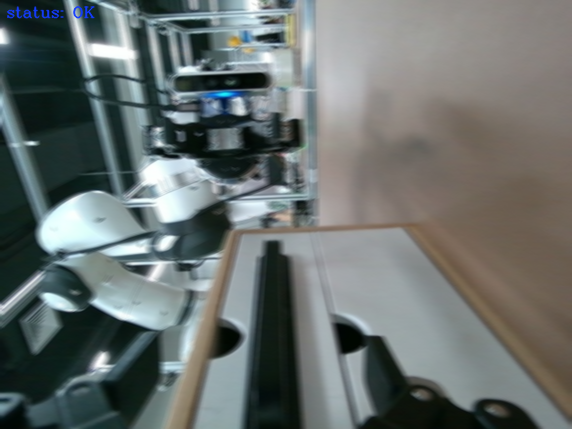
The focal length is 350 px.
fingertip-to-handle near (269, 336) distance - 1.7 cm
